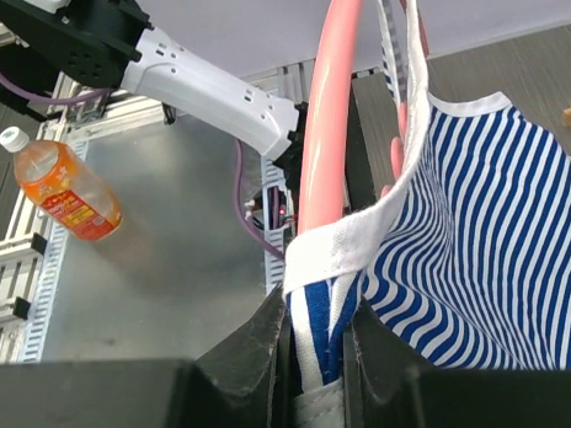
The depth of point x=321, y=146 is 0.118 metres.
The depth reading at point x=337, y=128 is 0.119 metres.
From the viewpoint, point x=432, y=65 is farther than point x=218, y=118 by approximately 0.229 metres.
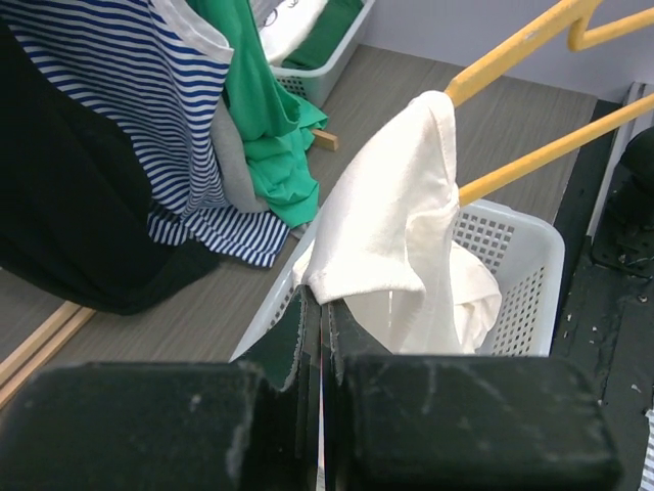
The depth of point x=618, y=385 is 0.430 metres.
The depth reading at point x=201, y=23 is 0.332 metres.
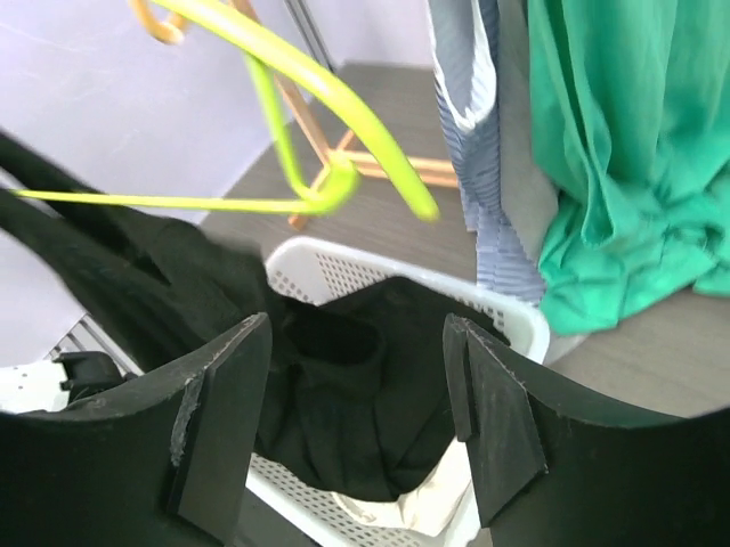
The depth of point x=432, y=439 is 0.420 metres.
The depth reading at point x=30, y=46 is 0.632 metres.
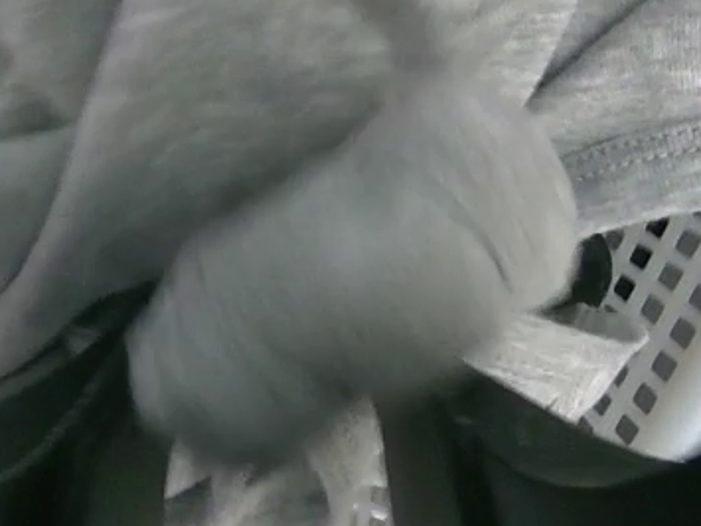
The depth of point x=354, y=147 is 0.116 metres.
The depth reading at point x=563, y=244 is 0.118 metres.
